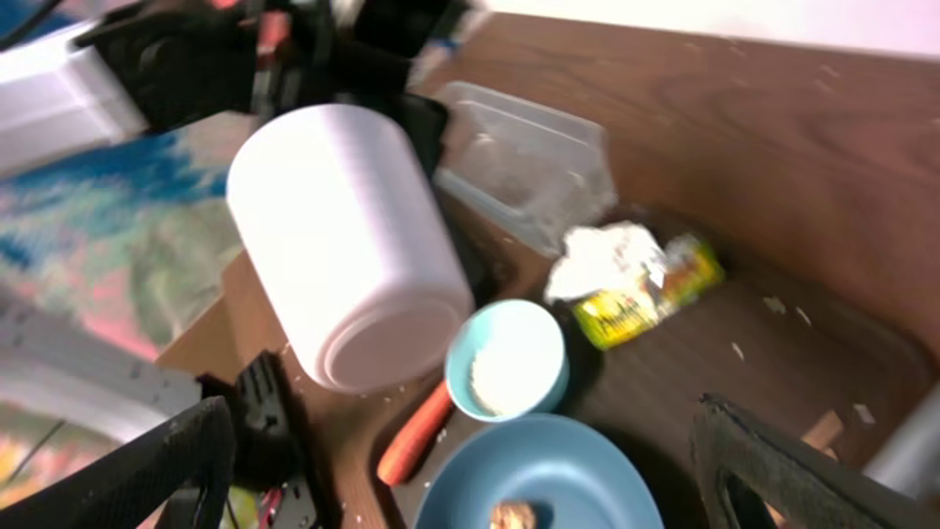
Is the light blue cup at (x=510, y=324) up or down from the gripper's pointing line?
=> Down.
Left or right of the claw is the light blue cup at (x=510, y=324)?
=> Right.
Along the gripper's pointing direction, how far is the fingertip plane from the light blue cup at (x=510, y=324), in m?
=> 0.337 m.
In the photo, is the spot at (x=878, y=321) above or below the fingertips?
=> Above.
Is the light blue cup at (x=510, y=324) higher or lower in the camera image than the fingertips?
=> Higher.
